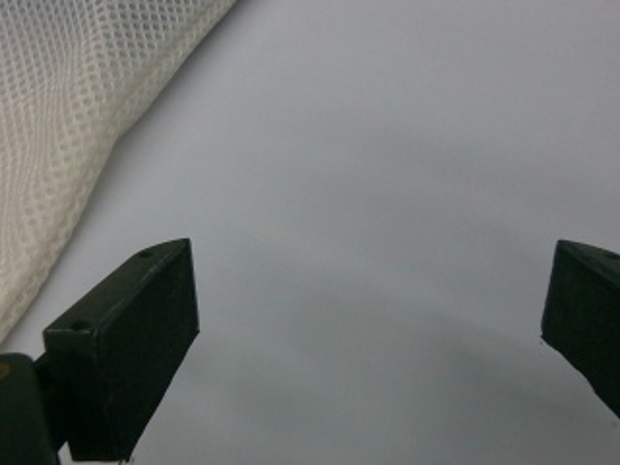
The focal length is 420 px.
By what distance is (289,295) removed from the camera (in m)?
0.130

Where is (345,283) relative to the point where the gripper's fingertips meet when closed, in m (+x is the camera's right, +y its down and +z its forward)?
(-0.004, 0.008, 0.020)

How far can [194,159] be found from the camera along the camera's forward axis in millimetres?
159

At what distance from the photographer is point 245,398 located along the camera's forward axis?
0.116 metres

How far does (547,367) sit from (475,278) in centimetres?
3.2

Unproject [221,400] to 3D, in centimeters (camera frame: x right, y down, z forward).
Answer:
(-2.4, 4.6, 11.6)

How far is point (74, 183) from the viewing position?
0.143m

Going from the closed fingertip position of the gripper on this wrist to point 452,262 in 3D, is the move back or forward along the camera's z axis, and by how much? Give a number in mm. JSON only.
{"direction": "forward", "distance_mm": 21}

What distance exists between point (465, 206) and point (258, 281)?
0.246ft

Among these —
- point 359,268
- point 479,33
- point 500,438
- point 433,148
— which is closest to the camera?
point 500,438

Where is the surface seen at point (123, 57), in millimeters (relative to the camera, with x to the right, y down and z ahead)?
(-69, -65, 159)

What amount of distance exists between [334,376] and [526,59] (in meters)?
0.161

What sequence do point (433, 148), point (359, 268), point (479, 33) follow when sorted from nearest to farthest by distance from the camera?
point (359, 268) → point (433, 148) → point (479, 33)

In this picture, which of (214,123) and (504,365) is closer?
(504,365)

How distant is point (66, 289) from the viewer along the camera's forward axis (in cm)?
13.4

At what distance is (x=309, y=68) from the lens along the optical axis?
0.183 m

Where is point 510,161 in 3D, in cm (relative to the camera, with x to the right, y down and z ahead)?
(7.5, -2.6, 15.2)

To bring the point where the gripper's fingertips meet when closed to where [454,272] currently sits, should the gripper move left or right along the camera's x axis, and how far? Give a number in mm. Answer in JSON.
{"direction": "right", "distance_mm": 31}

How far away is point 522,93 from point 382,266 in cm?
10.2

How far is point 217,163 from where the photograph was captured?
0.517 ft

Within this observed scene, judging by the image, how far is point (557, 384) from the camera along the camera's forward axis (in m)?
0.113

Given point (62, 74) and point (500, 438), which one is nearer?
point (500, 438)

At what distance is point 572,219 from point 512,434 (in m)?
0.075

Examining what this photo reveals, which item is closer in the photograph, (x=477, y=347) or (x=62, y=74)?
(x=477, y=347)

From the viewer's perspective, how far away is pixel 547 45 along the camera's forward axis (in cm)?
18.6

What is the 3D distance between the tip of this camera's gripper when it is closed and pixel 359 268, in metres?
0.022

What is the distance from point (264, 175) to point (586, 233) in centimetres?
11.3
